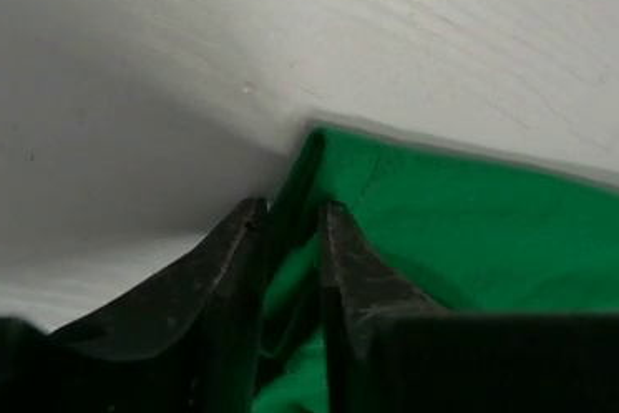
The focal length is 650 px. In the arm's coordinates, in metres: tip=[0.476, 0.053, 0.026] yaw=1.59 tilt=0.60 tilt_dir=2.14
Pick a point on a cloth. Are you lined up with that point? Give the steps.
Cloth: at (490, 234)
Where the gripper would land if lowered straight down: (285, 207)
Gap right in the picture ≈ 0.069 m
Gap up in the picture ≈ -0.039 m
Picture right, in the arm's axes = (cos(yaw), sin(yaw)) = (cos(1.59), sin(1.59)) = (-0.019, 1.000)
Picture up, in the arm's axes = (-sin(yaw), cos(yaw)) = (-1.000, -0.019)
Move = gap right × picture right + gap up × picture up = 0.069 × (-0.019, 1.000) + (-0.039) × (-1.000, -0.019) = (0.038, 0.070) m
New position = tip + move = (0.476, 0.053) + (0.038, 0.070) = (0.514, 0.123) m
Length of the move = √(0.038² + 0.070²) = 0.080 m
Lined up (within 0.02 m)? 0.080 ≥ 0.02, so no
